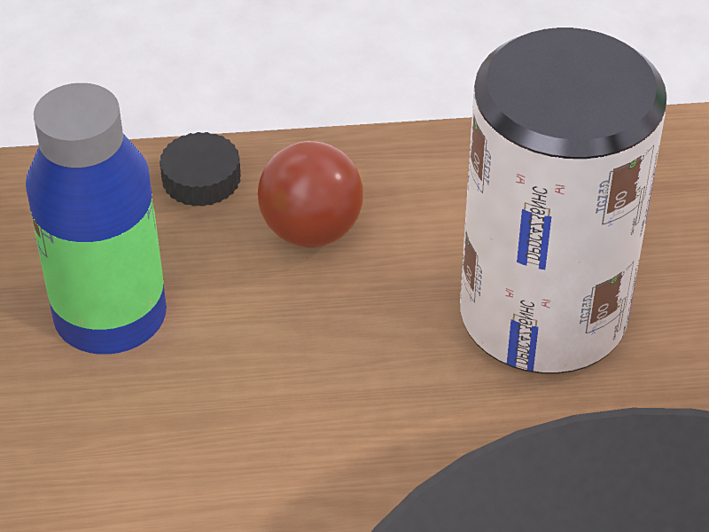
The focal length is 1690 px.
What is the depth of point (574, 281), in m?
0.605
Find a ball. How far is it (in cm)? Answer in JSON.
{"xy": [310, 194], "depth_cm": 66.3}
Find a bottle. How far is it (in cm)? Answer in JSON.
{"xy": [94, 222], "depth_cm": 60.3}
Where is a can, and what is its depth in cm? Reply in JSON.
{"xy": [557, 196], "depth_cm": 57.4}
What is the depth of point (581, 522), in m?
0.588
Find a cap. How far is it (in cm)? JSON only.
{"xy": [200, 168], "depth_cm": 70.9}
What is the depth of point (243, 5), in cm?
188.5
